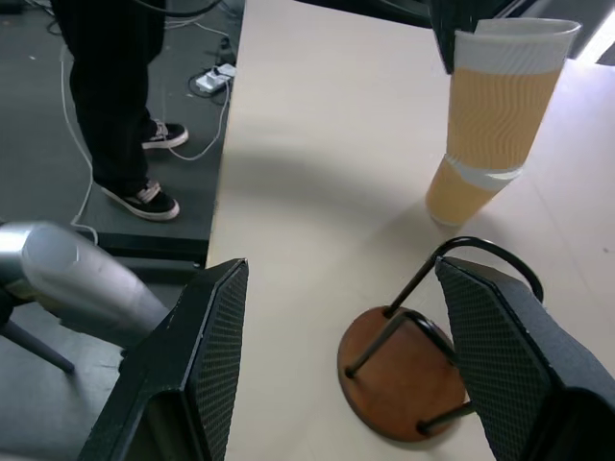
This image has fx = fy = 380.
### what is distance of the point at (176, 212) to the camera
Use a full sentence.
From the viewpoint of this photo, the point at (176, 212) is 127.6cm away.

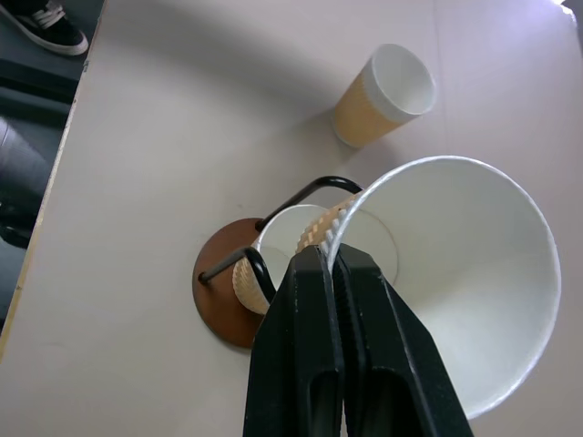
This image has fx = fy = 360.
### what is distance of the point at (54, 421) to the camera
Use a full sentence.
From the viewpoint of this photo, the point at (54, 421) is 22.4cm away.

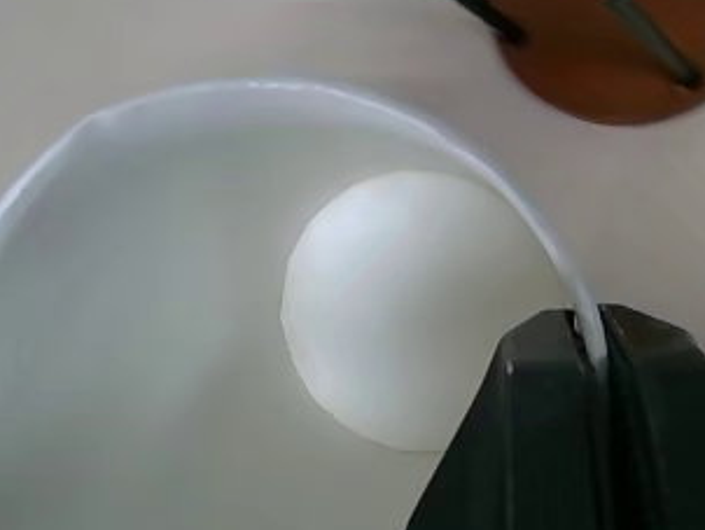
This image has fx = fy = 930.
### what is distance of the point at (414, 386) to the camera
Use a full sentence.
From the viewpoint of this photo, the point at (414, 386) is 15.4cm away.

